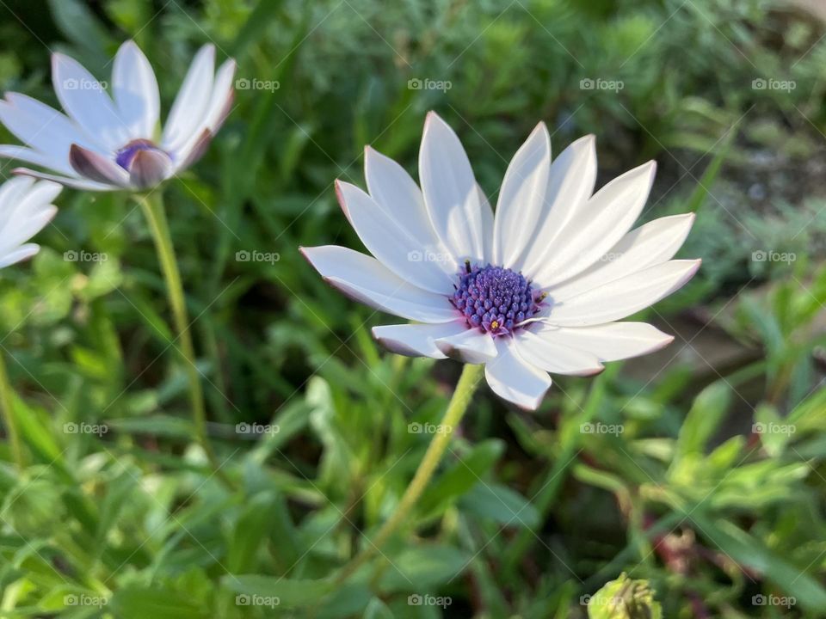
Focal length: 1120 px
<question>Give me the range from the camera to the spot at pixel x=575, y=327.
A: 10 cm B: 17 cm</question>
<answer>B</answer>
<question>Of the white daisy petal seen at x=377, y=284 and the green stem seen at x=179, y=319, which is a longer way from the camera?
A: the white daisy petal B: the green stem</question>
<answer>B</answer>
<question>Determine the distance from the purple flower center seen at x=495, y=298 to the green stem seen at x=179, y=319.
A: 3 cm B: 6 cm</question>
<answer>B</answer>
